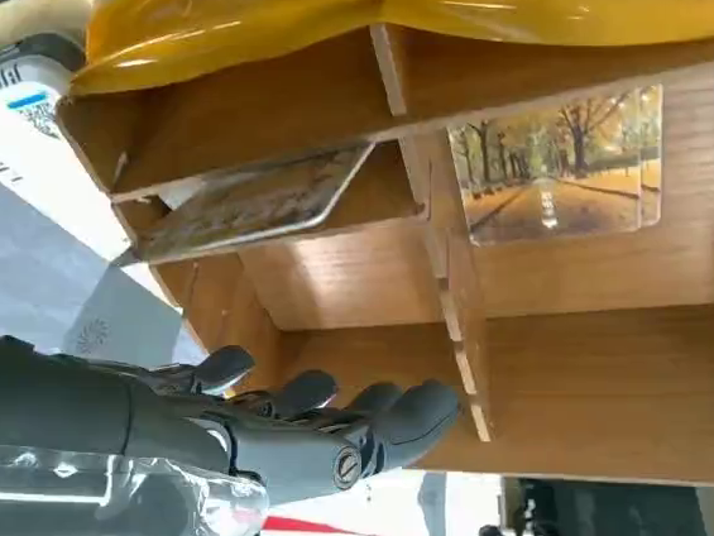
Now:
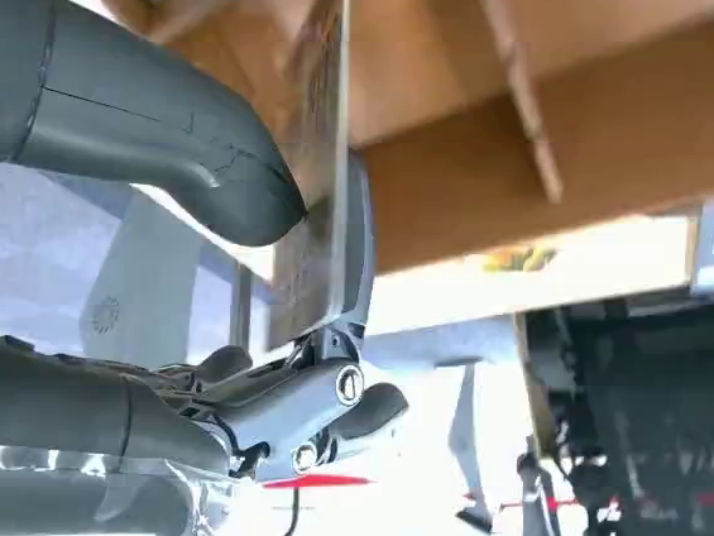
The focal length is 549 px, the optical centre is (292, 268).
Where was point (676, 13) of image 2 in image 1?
[608, 300]
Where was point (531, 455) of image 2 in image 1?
[496, 527]
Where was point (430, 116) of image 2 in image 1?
[391, 328]
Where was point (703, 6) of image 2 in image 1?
[630, 300]
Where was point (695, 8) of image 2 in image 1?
[624, 299]
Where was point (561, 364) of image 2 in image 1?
hidden
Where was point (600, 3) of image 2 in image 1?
[544, 281]
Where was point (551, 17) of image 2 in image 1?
[501, 282]
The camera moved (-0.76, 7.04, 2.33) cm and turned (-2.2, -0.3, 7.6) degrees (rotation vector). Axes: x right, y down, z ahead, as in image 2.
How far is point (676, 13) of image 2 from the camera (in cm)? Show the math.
Match in image 1: (608, 300)
Lens distortion: small
Without the rotation = (608, 300) rotated by (2.2, 0.3, -7.6) degrees = (612, 237)
Parallax in y = 237 - 13 = 224 px
Pixels from centre = 237 - 268 = -31 px
Depth = (focal length × move down - pixels from centre × move ahead) / parallax = (549 × 7.04 - (-31) × 2.33) / 224 = (3864.96 - (-72.23)) / 224 = 3937.19 / 224 = 17.6 cm
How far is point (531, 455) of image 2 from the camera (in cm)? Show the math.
Match in image 1: (496, 527)
Lens distortion: small
Without the rotation = (496, 527) rotated by (2.2, 0.3, -7.6) degrees = (527, 473)
Parallax in y = 473 - 455 = 18 px
Pixels from centre = 473 - 268 = 205 px
Depth = (focal length × move down - pixels from centre × move ahead) / parallax = (549 × 7.04 - 205 × 2.33) / 18 = (3864.96 - 477.65) / 18 = 3387.31 / 18 = 188.2 cm
